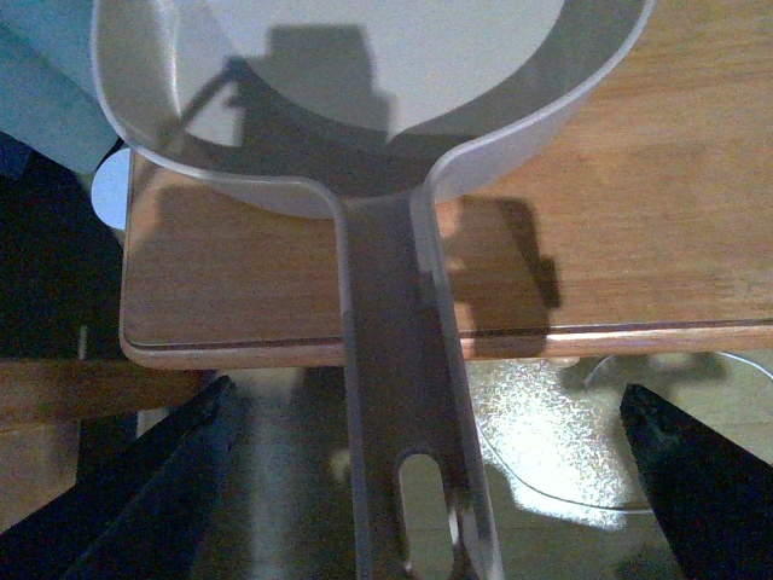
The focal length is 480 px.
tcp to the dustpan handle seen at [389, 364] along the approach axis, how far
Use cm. 2.5 centimeters forward.
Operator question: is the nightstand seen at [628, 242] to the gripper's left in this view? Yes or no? No
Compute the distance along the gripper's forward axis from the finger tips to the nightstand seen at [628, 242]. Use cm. 10.6 centimeters along the approach axis.
